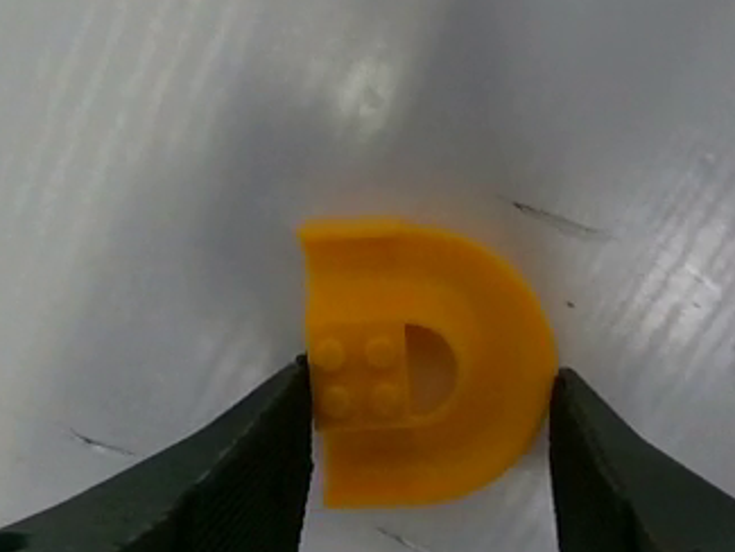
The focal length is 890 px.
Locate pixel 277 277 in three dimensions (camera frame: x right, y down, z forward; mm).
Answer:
(-15, 0, 150)

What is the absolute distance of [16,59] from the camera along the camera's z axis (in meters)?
0.144

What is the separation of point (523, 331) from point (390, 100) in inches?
1.66

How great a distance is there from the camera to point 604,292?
14.4cm

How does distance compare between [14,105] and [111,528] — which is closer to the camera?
[111,528]

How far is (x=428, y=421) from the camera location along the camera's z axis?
14.3cm

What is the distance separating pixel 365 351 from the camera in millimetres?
139

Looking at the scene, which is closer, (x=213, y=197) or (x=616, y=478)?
(x=616, y=478)

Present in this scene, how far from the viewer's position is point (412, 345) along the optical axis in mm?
144

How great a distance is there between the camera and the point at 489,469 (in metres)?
0.145

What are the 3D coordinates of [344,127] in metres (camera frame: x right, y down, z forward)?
(-0.003, -0.023, 0.142)

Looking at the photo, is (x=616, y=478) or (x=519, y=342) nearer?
(x=616, y=478)

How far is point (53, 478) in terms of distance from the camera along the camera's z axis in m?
0.164

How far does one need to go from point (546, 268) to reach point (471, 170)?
0.020 meters

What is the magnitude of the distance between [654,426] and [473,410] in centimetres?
3.4

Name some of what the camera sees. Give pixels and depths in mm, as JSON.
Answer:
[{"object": "orange curved lego", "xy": [424, 387], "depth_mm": 146}]

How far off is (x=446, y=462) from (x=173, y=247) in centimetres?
5.7

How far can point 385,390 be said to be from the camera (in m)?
0.140
